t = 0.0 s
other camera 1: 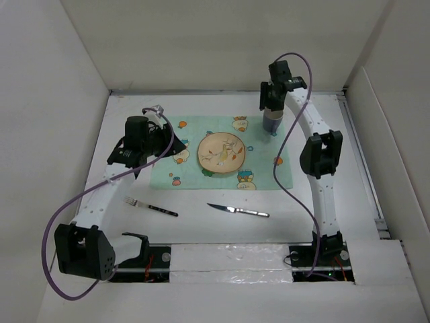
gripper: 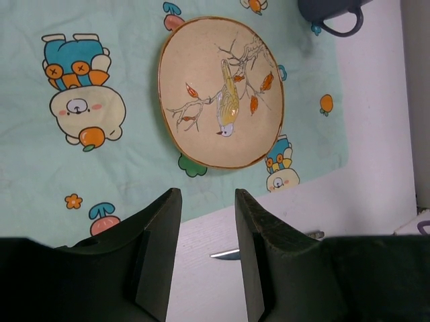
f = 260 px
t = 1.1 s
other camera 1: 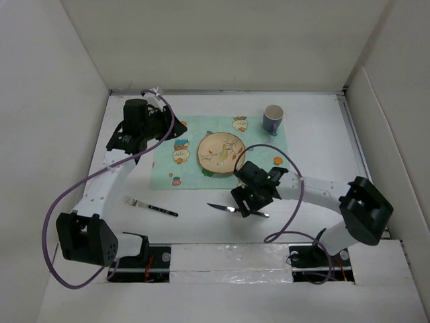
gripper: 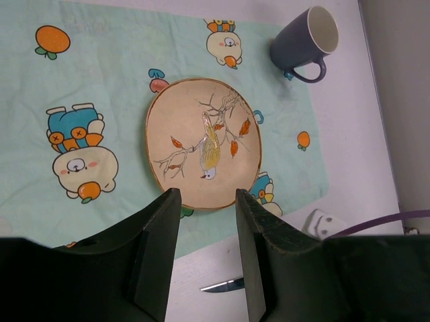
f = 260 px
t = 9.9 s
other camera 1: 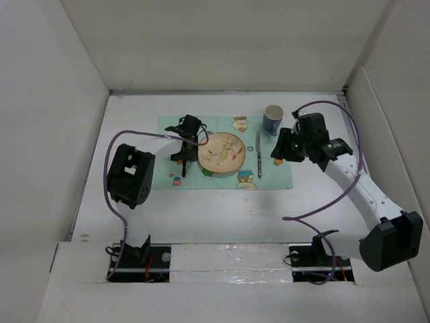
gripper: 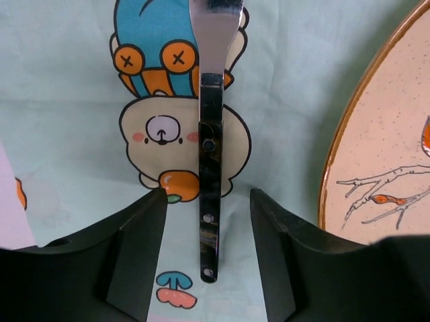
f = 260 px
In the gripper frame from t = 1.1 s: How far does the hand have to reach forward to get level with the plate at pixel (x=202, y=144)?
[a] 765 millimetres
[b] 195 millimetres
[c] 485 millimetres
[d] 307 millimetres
[b] 195 millimetres
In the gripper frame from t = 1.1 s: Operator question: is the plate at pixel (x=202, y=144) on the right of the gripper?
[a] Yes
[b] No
[b] No
